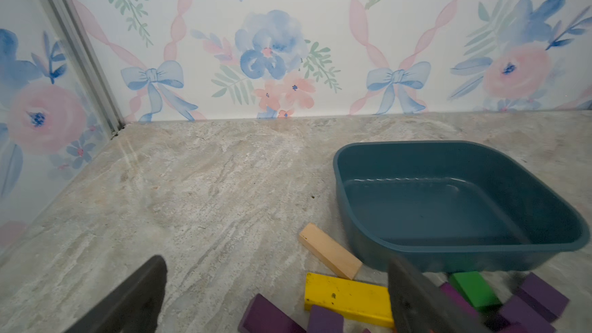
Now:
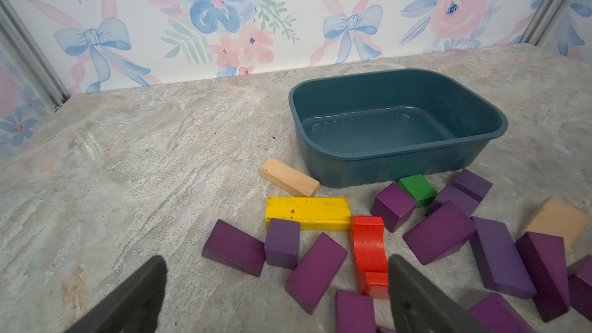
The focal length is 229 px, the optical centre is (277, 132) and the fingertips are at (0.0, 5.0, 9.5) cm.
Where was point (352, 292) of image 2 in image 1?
out of view
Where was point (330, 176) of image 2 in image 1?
[374, 259]
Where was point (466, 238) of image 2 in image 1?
out of view
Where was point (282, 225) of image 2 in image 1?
[325, 317]
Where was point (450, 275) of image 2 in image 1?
out of view
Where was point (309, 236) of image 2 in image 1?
[349, 327]
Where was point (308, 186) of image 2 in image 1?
[350, 266]
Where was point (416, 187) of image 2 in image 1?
[474, 290]
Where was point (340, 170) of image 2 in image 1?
[386, 256]
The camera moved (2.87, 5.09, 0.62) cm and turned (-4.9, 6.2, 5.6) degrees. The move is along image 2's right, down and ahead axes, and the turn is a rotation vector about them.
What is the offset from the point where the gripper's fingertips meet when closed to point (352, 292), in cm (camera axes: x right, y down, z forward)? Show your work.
Same point in image 1: out of view, so can't triangulate
Depth ≈ 18.7 cm
Right of the camera ≈ 6.1 cm
Down from the camera ≈ 12.2 cm
From the fingertips = (right, down, depth) - fingertips = (6.1, 12.2, 18.7) - (0.0, 5.0, 9.5) = (6.1, 7.2, 9.2) cm
Between the fingers? no
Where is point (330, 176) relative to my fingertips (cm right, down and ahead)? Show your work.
Same point in image 1: (374, 259)
Lens distortion: small, but non-square pixels can throw off triangulation
Depth ≈ 26.2 cm
Right of the camera ≈ 6.0 cm
Down from the camera ≈ 4.7 cm
From the fingertips = (right, down, depth) - fingertips = (6.0, 4.7, 26.2) - (0.0, 5.0, 9.5) = (6.0, -0.3, 16.7) cm
Between the fingers? no
